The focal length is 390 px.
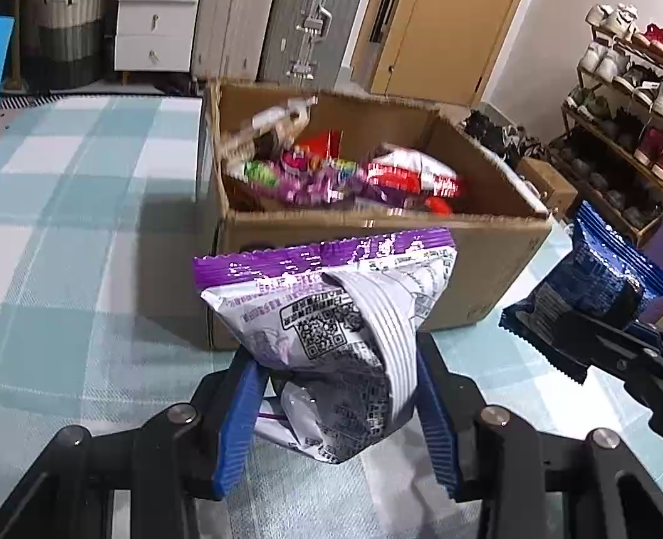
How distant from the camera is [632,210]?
169.8 centimetres

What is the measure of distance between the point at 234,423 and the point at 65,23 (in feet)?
7.218

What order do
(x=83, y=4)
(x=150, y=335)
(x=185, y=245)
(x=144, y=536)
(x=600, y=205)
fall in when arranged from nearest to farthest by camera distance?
(x=144, y=536) → (x=150, y=335) → (x=185, y=245) → (x=83, y=4) → (x=600, y=205)

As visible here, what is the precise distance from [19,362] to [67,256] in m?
0.110

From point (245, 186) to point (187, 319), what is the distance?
0.352 ft

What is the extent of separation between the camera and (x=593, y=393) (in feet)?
0.968

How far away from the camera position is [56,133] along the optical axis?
15.52 inches

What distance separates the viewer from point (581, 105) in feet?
6.329

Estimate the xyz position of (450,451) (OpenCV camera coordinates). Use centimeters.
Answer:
(2.3, 3.6, 6.7)

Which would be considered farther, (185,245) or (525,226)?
(185,245)

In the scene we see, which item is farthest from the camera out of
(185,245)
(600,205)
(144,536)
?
(600,205)

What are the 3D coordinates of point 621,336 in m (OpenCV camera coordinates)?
(0.106, 0.027, 0.111)

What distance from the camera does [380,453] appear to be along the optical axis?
0.234 meters

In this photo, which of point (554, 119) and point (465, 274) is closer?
point (465, 274)

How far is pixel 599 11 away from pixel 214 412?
2.801m

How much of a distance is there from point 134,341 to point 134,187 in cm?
19.0

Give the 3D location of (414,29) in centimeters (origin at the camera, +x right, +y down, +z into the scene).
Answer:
(59.5, -171.3, 234.7)

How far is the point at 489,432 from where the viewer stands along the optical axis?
65 millimetres

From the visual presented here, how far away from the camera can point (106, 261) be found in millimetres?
287

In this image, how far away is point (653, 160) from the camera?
1.504 metres

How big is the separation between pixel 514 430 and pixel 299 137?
30.8 centimetres

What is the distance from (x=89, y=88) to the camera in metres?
1.619

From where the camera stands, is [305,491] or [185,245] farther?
[185,245]
